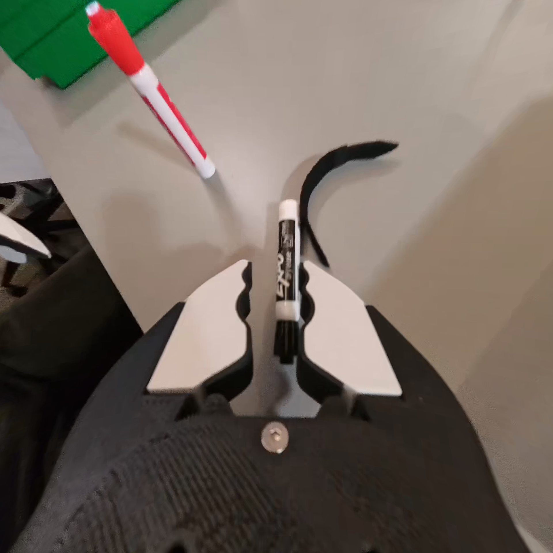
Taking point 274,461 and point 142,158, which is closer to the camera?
point 274,461

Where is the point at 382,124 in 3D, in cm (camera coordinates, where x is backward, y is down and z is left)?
(-20.5, -13.4, -9.4)

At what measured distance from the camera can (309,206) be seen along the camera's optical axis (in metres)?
0.20

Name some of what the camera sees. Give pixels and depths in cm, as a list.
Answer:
- black marker [287, 269]: 16.5 cm
- curled black strap [324, 165]: 19.0 cm
- green bin [45, 45]: 31.1 cm
- grey table [389, 90]: 21.5 cm
- red marker [155, 95]: 16.1 cm

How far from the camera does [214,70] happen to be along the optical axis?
11.20 inches

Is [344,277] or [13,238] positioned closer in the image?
[344,277]

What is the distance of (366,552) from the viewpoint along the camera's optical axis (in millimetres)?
39

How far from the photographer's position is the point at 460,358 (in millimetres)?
141

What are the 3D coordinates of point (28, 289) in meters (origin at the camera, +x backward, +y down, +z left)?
(-1.252, 0.072, 1.339)

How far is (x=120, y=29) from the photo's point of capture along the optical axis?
131 mm

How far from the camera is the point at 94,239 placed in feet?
0.80

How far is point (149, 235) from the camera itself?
0.23 metres

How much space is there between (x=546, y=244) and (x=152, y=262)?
0.30 metres

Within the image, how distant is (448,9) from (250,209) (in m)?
0.28

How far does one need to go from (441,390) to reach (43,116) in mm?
553

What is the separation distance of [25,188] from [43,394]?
173.6cm

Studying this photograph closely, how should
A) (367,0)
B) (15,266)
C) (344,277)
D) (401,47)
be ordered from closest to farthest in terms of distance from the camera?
(344,277)
(401,47)
(367,0)
(15,266)

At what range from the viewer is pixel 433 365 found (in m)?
0.14
